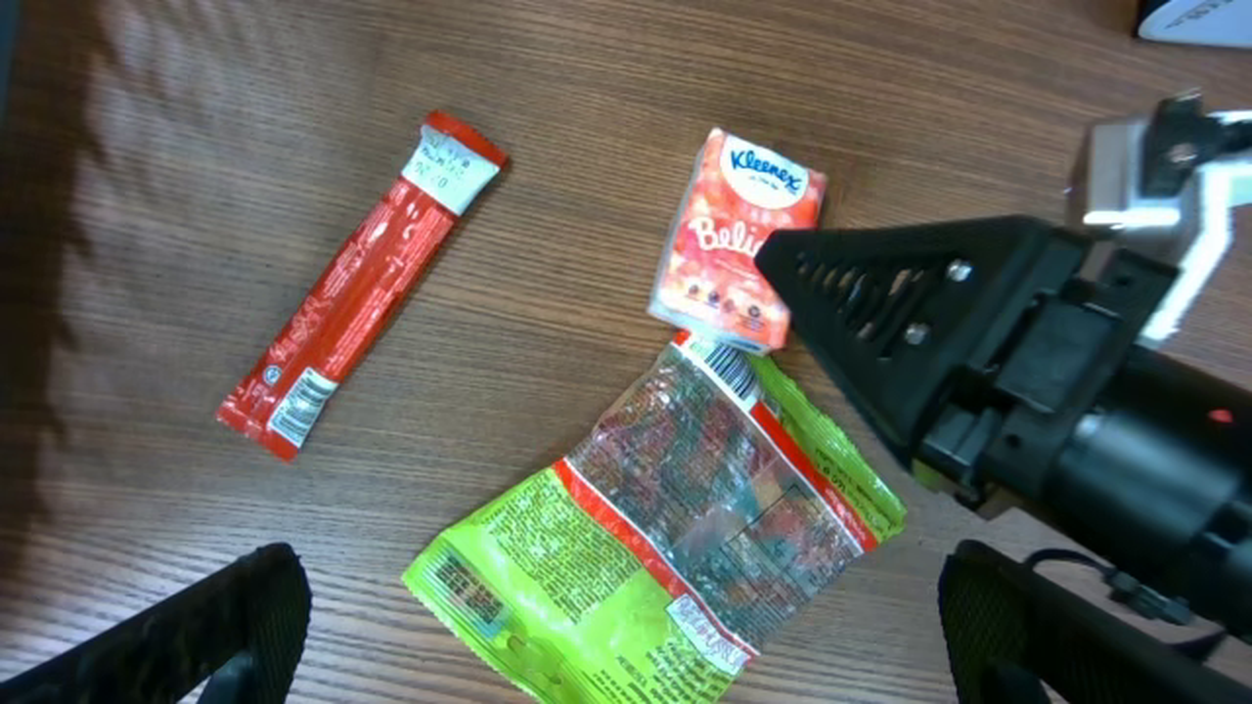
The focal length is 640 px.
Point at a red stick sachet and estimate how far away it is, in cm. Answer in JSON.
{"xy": [270, 407], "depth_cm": 25.2}
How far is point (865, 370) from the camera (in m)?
0.171
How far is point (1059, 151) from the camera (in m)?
0.287
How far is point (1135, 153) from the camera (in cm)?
17.5
